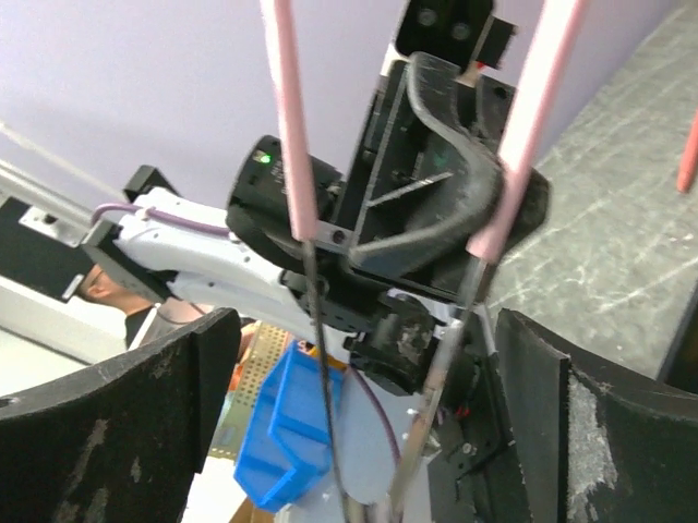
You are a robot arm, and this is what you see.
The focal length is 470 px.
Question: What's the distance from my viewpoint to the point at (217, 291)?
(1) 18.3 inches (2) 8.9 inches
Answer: (1) 18.3 inches

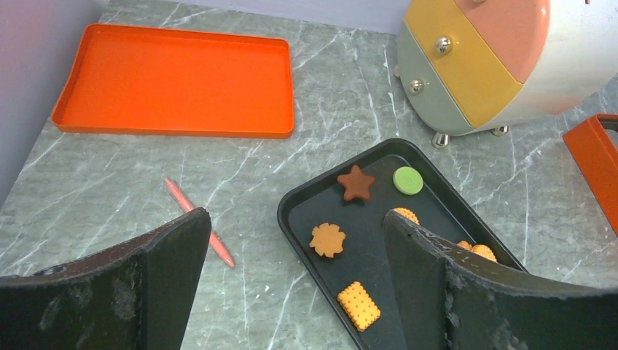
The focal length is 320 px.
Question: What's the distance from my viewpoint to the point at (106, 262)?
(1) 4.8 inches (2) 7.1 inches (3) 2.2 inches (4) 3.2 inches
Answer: (4) 3.2 inches

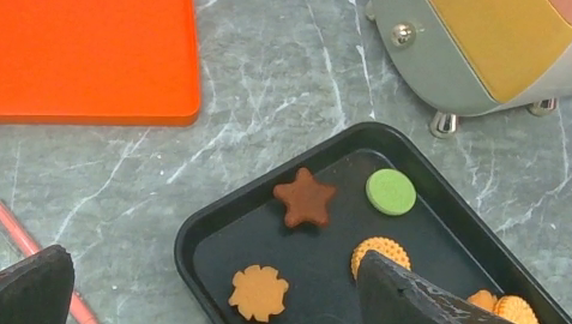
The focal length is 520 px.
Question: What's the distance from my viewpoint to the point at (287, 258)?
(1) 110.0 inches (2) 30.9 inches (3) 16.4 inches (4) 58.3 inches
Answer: (3) 16.4 inches

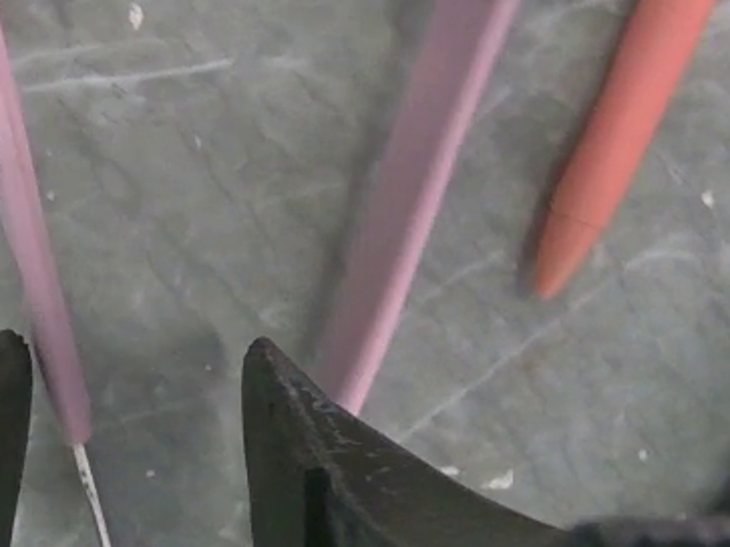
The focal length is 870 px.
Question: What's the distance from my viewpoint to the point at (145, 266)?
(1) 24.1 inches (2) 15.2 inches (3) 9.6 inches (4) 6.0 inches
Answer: (4) 6.0 inches

